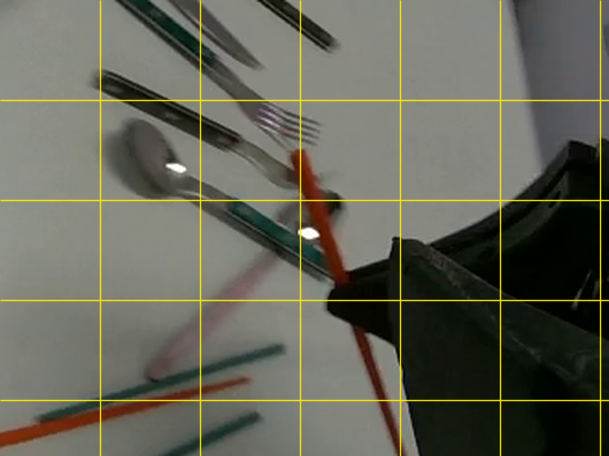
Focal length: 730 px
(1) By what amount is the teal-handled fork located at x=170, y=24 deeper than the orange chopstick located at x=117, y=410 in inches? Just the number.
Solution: 3.1
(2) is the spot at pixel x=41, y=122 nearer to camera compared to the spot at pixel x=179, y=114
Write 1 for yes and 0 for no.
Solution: 1
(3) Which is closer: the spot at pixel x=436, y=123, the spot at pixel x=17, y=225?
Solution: spot at pixel x=17, y=225
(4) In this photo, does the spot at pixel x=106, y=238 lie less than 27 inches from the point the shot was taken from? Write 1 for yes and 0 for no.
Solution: 1
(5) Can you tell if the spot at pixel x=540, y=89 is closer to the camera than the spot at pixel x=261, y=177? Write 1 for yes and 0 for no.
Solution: 0
